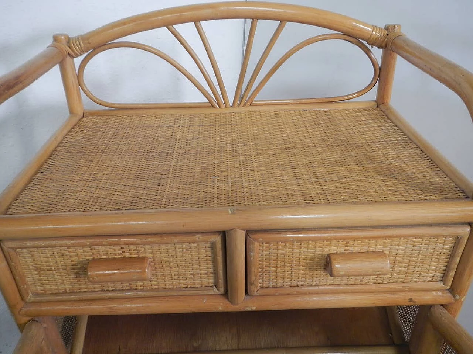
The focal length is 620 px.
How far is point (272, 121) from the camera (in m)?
1.110
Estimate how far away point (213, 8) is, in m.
1.074
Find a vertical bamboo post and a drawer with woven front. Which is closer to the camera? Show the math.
Vertical bamboo post: at (69, 79), depth ≈ 111.8 cm
Drawer with woven front: at (354, 259), depth ≈ 87.8 cm
Depths: 87.8 < 111.8
Closer: drawer with woven front
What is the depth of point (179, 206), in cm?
87.3
